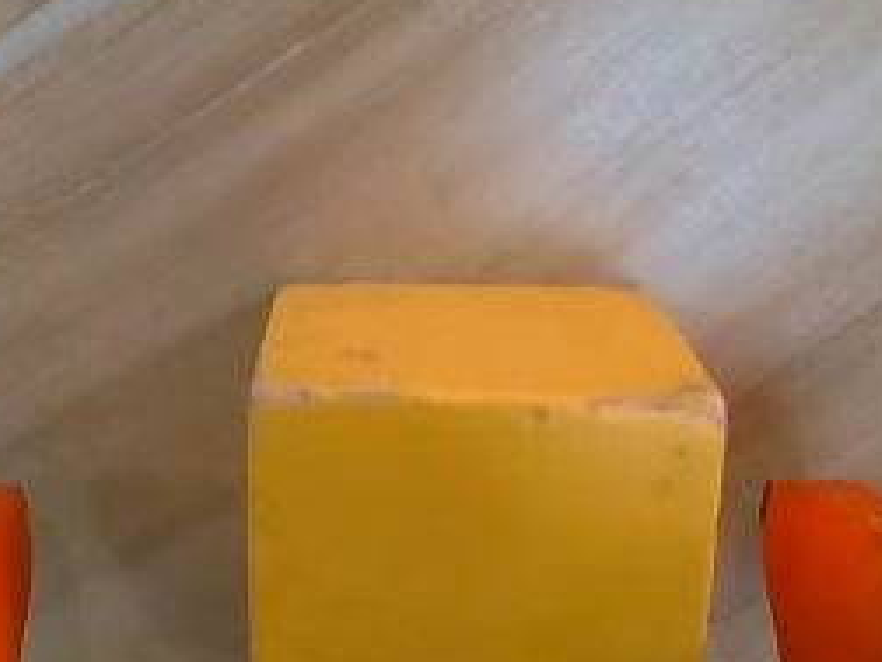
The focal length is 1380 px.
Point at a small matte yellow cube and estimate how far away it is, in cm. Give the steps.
Location: (481, 541)
Edges: (251, 535), (717, 542)
Span in pixels = sqrt((717 - 251)**2 + (542 - 535)**2) = 466 px
True span ~ 4.0 cm
Depth = focal length * true span / span in pixels = 1380 * 4.0 / 466 = 11.8 cm
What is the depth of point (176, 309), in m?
0.152
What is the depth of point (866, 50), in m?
0.141
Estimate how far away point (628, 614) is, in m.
0.118
